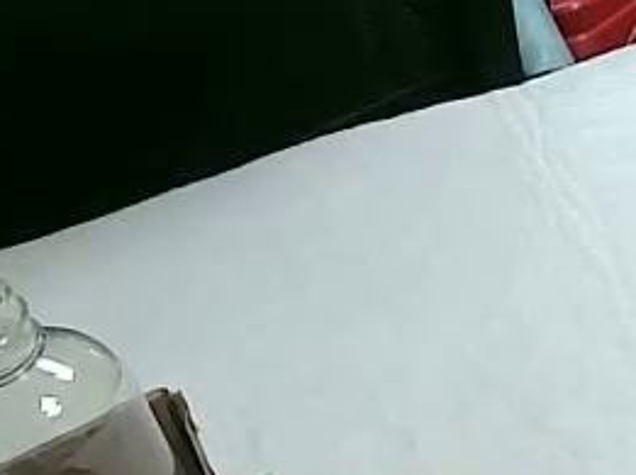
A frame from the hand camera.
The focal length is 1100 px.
How far from the camera would you say point (198,159) is? Report lengths in centimeters. Answer: 71.0
distance from camera to point (622,142)? Report lengths in centimeters. Answer: 42.5
Please tell me the depth of point (473,179) as seen from the camera. Report lengths in centimeters. Answer: 43.5
Estimate the camera's range to point (617,456). Report lengths in centimeters. Answer: 29.6
distance from camera to point (554,57)? Report lengths in centimeters. Answer: 78.9
From point (279,249), how far is point (612,142)? Report lengths in centimeters. Answer: 13.6
does point (279,249) exceed 60 cm in distance from the camera
(Y/N) Answer: N
